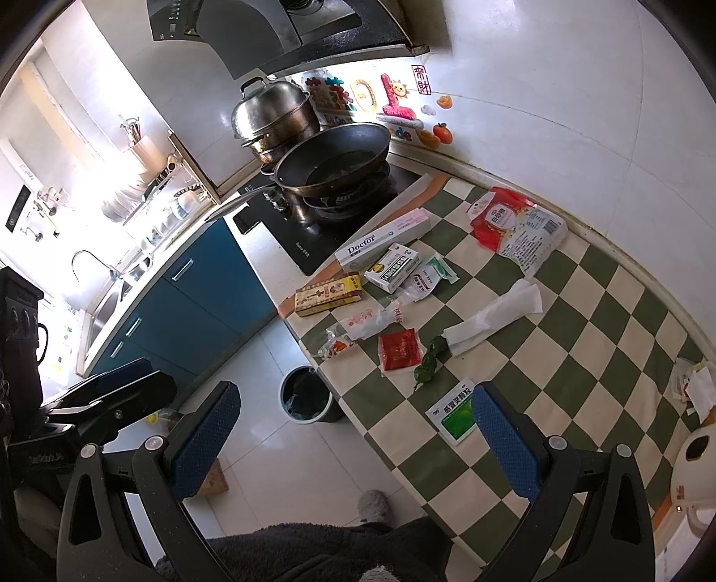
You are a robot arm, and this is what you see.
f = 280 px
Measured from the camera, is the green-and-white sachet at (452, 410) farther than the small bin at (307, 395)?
No.
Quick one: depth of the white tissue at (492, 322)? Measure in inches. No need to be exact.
~16 inches.
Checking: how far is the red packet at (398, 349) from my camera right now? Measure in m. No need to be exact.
~0.46 metres.
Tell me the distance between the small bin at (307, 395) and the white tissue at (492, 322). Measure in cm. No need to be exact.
~94 centimetres.
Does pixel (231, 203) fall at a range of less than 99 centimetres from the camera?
Yes.
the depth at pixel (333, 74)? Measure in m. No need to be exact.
~0.67 metres.
